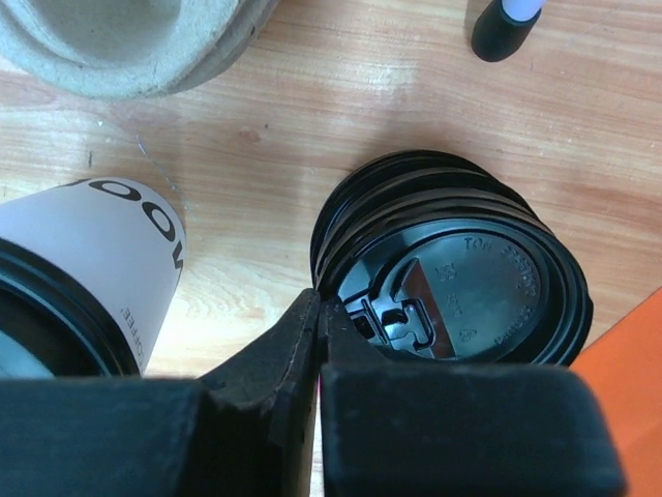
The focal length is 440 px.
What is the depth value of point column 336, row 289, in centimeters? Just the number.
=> 14.8
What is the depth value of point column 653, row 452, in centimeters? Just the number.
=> 19.2
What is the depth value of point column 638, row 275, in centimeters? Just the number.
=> 23.0
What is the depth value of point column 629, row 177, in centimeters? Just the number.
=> 20.8
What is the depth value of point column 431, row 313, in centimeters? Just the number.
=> 16.2
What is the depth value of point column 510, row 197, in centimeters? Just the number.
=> 15.9
